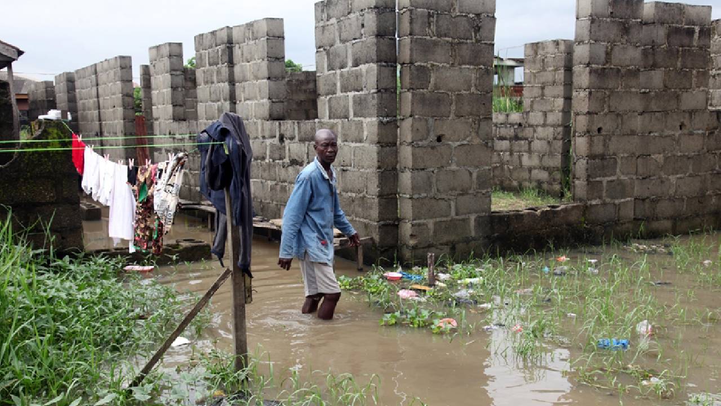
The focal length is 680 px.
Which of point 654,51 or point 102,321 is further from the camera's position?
point 654,51

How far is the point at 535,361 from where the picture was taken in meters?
4.92

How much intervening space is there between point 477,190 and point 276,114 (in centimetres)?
323

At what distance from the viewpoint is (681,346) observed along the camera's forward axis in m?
5.25

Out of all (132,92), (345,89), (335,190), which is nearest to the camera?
(335,190)

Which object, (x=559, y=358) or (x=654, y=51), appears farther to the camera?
(x=654, y=51)

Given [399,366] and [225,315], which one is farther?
[225,315]

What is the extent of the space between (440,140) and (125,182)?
352 cm

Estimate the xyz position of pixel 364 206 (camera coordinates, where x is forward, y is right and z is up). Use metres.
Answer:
(8.13, 0.04, -0.04)

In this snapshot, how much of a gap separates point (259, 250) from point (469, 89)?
3.50m

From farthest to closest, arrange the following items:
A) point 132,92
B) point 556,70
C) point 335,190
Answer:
point 132,92
point 556,70
point 335,190

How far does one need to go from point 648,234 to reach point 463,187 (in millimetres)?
3452

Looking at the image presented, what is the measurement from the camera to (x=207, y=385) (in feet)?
14.5

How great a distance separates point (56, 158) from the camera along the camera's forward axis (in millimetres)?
7105

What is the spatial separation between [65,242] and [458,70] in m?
4.78

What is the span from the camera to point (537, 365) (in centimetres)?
486

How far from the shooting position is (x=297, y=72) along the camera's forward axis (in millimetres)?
13438

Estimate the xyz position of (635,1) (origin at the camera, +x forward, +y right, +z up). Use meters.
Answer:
(9.30, 3.74, 2.73)

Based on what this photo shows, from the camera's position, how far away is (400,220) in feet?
26.2

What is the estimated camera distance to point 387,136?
7.79 metres

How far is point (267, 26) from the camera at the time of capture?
949cm

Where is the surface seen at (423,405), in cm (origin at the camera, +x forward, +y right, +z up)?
(406, 38, -120)

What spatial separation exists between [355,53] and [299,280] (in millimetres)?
2688
